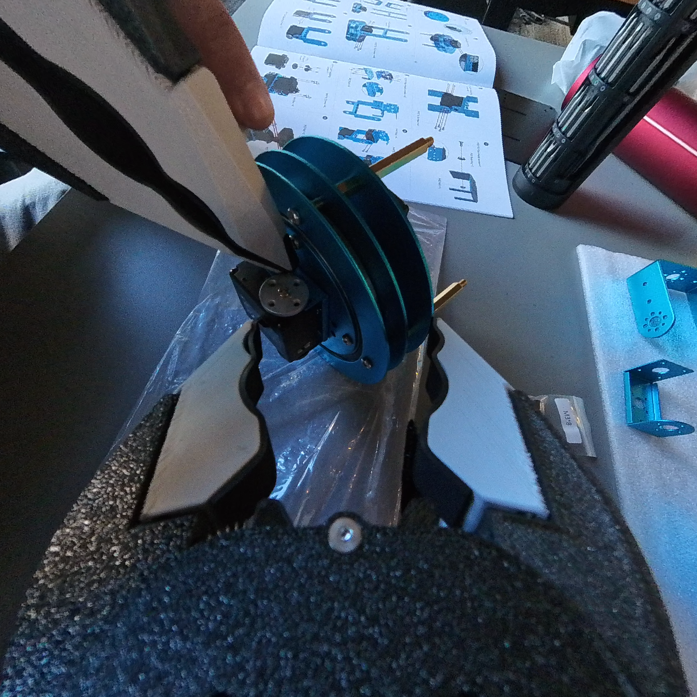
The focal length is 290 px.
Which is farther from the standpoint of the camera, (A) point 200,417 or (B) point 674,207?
(B) point 674,207

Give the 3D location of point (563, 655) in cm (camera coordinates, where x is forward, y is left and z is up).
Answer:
(3.9, -2.9, -4.1)

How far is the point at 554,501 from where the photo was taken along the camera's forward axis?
6.0 cm

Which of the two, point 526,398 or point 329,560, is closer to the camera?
point 329,560

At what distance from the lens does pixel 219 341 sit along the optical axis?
0.650 feet

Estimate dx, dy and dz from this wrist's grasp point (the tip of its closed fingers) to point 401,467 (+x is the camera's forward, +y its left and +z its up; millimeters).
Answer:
(26, -33, -88)

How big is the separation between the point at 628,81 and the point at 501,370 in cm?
21.6

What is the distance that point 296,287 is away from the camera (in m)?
0.122

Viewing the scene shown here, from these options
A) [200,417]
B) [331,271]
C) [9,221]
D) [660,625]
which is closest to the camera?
[660,625]

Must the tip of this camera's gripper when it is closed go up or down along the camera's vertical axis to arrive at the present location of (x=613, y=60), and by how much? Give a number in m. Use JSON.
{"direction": "up", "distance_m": 0.184}

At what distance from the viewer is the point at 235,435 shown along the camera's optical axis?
0.245 ft

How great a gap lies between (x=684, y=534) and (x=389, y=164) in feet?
0.905

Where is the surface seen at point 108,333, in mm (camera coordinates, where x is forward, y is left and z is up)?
(192, 158, 10)

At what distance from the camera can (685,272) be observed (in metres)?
0.238

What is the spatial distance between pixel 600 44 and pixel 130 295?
557mm

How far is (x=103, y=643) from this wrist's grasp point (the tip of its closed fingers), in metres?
0.129

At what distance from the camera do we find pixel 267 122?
10.2 centimetres

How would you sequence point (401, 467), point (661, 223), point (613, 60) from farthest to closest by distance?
1. point (661, 223)
2. point (613, 60)
3. point (401, 467)

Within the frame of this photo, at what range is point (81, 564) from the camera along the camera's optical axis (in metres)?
0.051

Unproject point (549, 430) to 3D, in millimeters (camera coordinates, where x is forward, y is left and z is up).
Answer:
(76, -52, -21)

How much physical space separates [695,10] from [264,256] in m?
0.288

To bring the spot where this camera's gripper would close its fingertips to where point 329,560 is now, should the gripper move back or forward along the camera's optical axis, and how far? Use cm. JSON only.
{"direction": "back", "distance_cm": 10.4}

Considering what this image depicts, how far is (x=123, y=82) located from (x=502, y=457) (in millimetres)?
127

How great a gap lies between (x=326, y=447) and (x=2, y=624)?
165 millimetres

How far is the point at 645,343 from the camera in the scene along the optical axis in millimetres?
232

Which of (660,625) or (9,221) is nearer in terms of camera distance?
(660,625)

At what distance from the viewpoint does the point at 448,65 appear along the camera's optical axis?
1.163 feet
